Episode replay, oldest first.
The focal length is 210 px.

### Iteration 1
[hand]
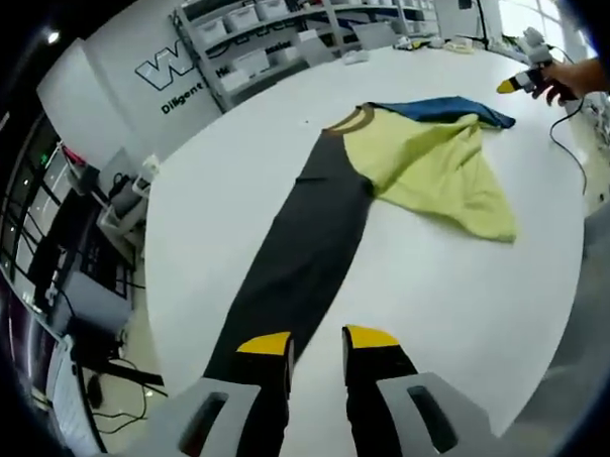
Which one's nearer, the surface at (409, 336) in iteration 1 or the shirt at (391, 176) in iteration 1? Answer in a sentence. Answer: The nearer one is the surface at (409, 336) in iteration 1.
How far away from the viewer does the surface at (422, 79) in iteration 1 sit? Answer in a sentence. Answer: The depth is 47.7 cm.

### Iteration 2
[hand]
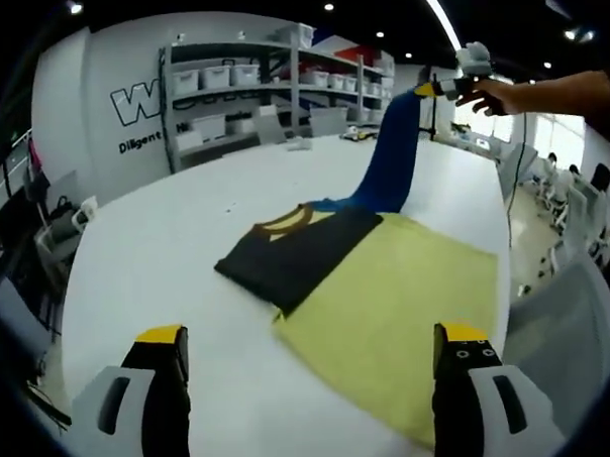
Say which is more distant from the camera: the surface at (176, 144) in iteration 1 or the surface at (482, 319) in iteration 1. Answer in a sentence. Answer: The surface at (176, 144) in iteration 1 is further away.
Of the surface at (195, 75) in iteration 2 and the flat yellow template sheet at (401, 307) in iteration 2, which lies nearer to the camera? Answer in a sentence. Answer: The flat yellow template sheet at (401, 307) in iteration 2 is the nearer one.
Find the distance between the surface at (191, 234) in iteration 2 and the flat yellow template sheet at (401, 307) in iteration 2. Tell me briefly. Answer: About 41.0 cm, straight-line.
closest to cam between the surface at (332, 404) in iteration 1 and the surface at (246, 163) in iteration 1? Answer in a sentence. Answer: The nearer one is the surface at (332, 404) in iteration 1.
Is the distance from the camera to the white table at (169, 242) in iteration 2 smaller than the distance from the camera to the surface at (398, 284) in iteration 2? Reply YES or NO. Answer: NO.
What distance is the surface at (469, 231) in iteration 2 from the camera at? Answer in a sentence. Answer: The depth is 38.2 cm.
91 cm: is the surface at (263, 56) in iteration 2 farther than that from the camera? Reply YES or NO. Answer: YES.
